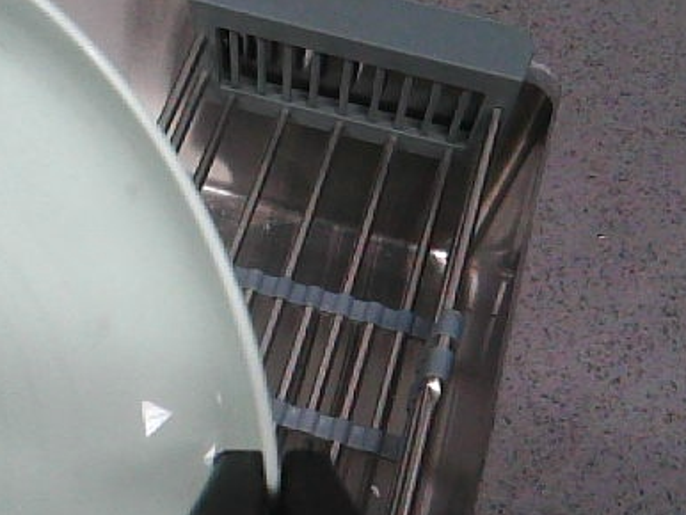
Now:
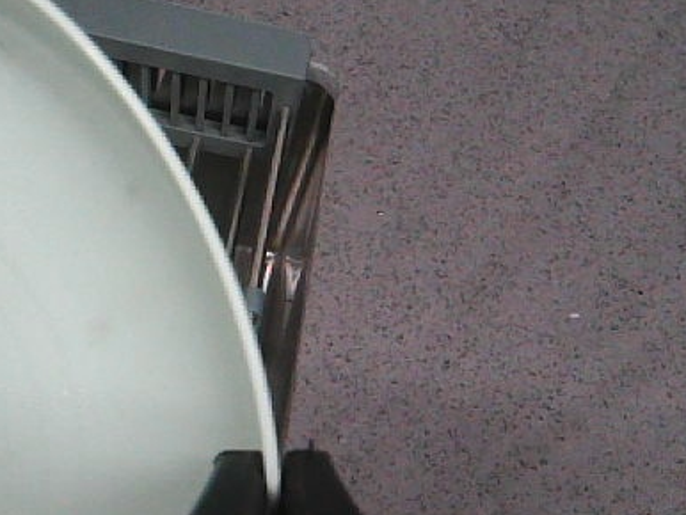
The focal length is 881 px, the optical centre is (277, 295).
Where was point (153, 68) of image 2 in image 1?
[354, 62]
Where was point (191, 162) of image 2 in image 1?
[384, 161]
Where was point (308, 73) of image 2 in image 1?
[527, 74]
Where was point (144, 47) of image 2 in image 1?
[345, 39]
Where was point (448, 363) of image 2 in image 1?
[672, 415]
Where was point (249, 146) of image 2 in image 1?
[449, 147]
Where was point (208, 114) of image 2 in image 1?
[410, 112]
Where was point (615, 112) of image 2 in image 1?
out of view
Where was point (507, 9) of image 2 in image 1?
out of view
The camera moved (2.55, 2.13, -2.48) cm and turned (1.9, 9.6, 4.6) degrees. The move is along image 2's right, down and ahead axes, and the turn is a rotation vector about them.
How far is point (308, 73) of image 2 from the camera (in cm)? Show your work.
Same point in image 1: (527, 74)
Lens distortion: small
With the camera's turn undone = (527, 74) rotated by (-1.9, -9.6, -4.6) degrees = (356, 98)
Parallax in x = 356 − 308 = 48 px
Pixels from centre = 356 − 277 = 79 px
Depth = (focal length × move right − pixels from centre × move ahead) ÷ parallax = (881 × 2.55 − 79 × (-2.48)) ÷ 48 = (2246.55 − (-195.92)) ÷ 48 = 2442.47 ÷ 48 = 50.9 cm
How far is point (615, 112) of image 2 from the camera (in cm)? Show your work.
Same point in image 1: out of view, so can't triangulate
Estimated depth ≈ 53.2 cm
